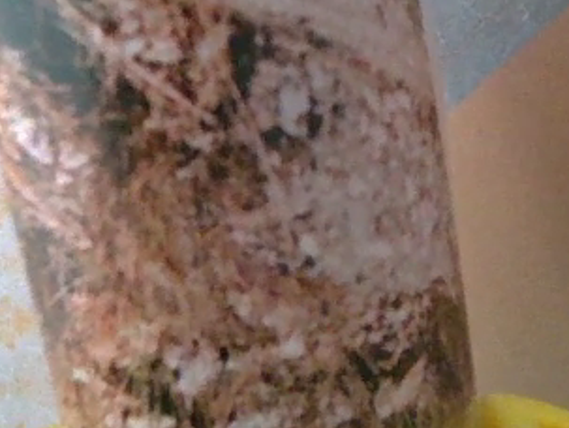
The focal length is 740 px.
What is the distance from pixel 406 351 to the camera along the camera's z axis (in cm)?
6.1

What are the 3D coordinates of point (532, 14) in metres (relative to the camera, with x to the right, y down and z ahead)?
(0.100, -0.081, 0.284)

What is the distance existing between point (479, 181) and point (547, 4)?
3.14 inches

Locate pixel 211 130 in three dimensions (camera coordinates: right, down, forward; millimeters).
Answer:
(-5, -6, 52)

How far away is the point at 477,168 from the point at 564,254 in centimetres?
5.4

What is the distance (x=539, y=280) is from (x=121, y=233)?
26.8cm

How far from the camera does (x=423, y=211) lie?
0.063 metres

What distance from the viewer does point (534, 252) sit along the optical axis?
29.4cm

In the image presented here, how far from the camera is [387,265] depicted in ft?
0.195

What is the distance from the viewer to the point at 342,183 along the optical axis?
0.185ft

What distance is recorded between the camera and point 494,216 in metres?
0.309

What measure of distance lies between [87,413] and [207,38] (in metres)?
0.030

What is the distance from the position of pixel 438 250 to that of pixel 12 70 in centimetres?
3.8

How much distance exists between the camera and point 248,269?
0.179 feet

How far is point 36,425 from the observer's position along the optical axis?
2.865 ft

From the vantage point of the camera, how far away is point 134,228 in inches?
2.11

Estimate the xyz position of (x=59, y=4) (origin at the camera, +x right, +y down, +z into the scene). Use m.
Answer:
(-0.016, -0.015, 0.051)
